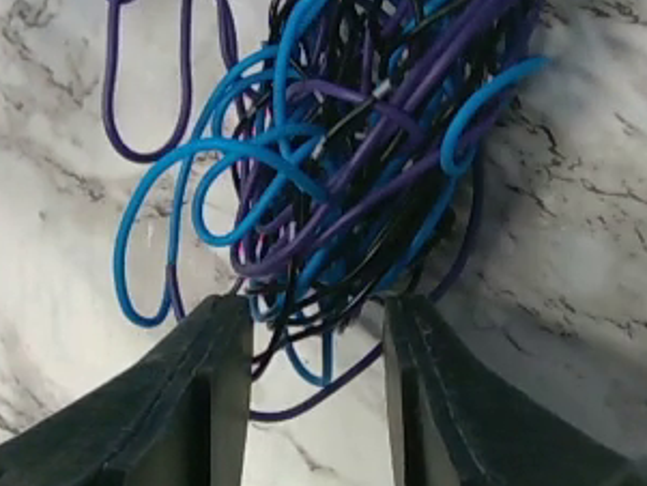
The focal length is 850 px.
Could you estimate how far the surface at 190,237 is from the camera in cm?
21

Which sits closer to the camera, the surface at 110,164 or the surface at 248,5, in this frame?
surface at 248,5

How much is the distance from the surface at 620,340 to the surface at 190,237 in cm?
11

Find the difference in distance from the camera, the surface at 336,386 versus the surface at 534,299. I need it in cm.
3

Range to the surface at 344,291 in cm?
15

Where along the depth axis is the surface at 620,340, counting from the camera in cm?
14

